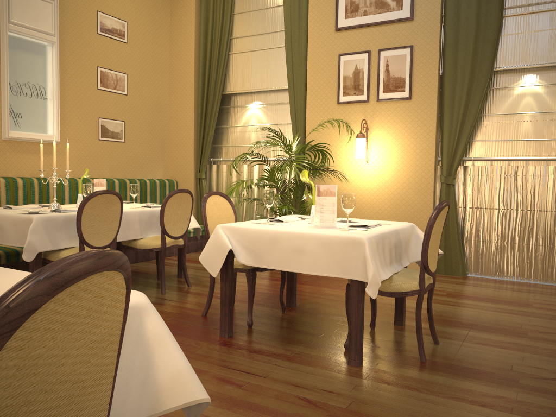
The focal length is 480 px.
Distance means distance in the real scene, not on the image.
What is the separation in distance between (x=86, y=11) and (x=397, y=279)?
17.3ft

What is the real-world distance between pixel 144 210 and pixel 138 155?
262 centimetres

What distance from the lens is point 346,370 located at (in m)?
2.70

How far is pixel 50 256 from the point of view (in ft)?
12.1

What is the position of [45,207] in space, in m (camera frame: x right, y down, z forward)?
(-2.18, -0.01, 4.51)

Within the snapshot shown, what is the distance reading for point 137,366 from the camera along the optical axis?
3.71 ft

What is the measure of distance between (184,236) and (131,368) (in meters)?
3.53

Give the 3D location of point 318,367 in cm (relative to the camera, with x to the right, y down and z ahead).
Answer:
(23, 90, 272)

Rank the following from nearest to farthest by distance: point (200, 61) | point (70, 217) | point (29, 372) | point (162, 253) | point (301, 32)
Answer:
point (29, 372) → point (70, 217) → point (162, 253) → point (301, 32) → point (200, 61)

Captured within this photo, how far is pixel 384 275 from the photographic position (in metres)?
2.77

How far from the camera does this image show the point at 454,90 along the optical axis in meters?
5.38

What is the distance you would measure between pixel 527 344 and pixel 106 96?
5577 millimetres

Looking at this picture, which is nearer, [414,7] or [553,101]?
[553,101]

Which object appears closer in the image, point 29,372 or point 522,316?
point 29,372

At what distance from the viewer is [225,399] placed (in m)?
2.31

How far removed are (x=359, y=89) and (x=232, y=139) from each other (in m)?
2.14

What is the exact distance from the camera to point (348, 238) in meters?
2.69

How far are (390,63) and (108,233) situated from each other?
3772mm

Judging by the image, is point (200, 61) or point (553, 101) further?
point (200, 61)

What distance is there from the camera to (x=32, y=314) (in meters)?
0.58

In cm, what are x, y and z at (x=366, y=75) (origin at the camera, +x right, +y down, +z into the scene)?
(107, -161, 584)

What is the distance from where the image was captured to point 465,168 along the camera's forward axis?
551cm

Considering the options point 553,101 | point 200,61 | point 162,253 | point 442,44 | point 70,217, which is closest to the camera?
point 70,217
